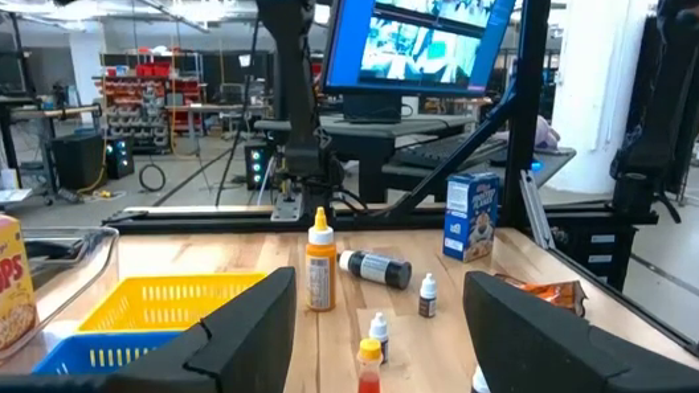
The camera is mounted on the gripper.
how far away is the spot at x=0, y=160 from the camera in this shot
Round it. It's about 3.04 m away.
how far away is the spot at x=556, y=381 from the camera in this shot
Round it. It's about 0.07 m away.
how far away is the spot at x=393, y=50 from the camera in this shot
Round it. It's about 0.77 m away.
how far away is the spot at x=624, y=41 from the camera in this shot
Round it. It's about 2.86 m away.
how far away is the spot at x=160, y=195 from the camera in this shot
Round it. It's about 2.89 m away.
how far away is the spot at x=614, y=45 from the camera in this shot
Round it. It's about 2.84 m away.
